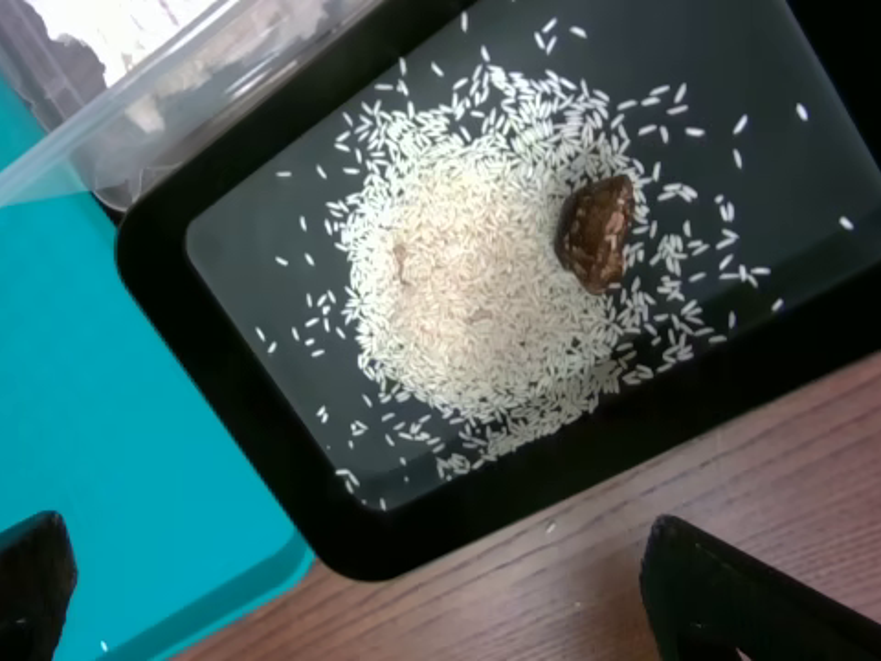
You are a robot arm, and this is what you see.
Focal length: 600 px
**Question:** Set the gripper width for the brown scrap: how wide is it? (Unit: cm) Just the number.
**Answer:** 2.5

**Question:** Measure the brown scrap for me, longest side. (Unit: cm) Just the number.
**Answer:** 4.1

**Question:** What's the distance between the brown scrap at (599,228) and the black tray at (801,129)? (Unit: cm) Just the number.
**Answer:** 8.0

